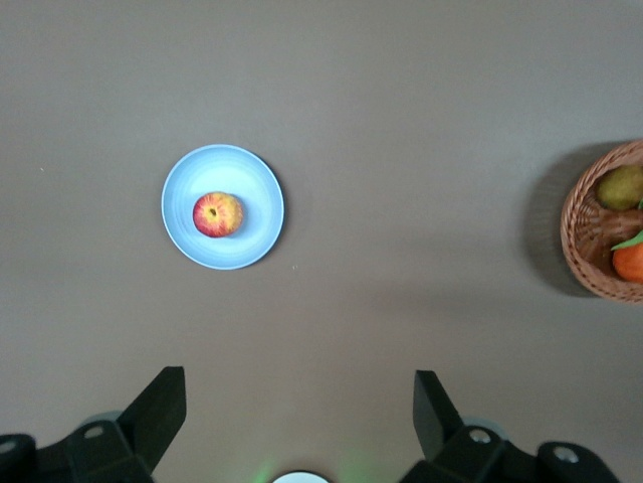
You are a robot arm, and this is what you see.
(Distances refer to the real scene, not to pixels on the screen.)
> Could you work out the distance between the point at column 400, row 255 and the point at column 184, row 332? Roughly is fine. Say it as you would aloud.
forty centimetres
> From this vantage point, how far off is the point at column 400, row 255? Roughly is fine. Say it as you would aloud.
sixty-five centimetres
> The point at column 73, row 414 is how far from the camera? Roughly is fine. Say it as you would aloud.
seventy-two centimetres
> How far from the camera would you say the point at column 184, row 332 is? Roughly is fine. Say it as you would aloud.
sixty-nine centimetres
